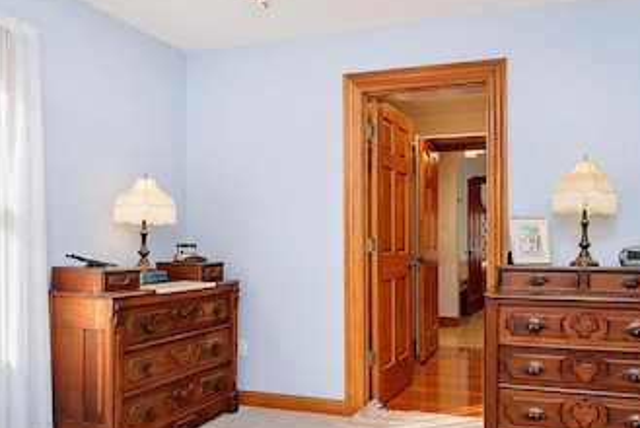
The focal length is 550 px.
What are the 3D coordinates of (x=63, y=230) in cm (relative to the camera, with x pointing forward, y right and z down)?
(325, -138, 10)

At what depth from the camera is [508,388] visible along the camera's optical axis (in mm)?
2707

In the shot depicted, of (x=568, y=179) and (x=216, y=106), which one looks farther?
(x=216, y=106)

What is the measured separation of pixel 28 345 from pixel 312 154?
6.42 feet

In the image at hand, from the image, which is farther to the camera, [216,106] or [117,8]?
[216,106]

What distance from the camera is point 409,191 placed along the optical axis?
4622mm

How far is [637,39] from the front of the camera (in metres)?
2.98

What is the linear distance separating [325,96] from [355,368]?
1819 mm

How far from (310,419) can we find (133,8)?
2714mm

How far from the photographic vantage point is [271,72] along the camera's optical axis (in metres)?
3.97

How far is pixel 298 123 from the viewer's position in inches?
152

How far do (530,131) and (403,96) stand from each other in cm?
91

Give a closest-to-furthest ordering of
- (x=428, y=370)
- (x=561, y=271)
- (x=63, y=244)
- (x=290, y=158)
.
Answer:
(x=561, y=271) → (x=63, y=244) → (x=290, y=158) → (x=428, y=370)

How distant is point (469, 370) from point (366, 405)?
1491 mm

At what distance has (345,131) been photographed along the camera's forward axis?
3707 millimetres

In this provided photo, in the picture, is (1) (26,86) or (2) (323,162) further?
(2) (323,162)

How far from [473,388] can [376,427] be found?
1172 millimetres

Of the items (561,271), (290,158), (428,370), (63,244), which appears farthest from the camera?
(428,370)

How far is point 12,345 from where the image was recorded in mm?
2842

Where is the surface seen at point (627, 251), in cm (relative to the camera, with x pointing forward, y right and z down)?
(275, 164, 20)

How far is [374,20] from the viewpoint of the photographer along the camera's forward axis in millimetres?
3509

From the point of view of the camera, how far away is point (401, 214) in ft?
14.3

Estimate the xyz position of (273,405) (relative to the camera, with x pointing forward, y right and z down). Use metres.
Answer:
(3.81, -0.30, 1.32)
